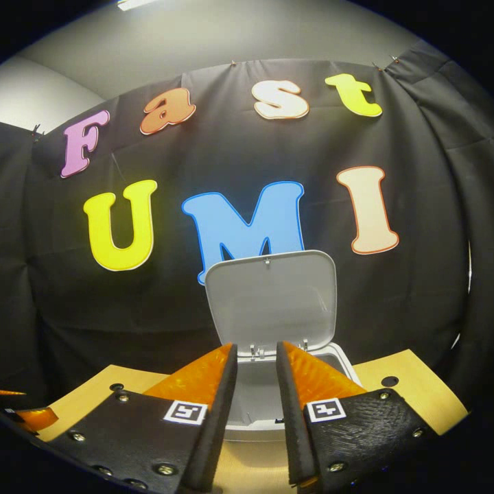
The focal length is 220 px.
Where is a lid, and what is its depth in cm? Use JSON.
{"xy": [270, 292], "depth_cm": 31.2}
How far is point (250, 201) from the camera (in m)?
0.59
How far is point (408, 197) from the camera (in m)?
0.56
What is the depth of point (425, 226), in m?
0.56
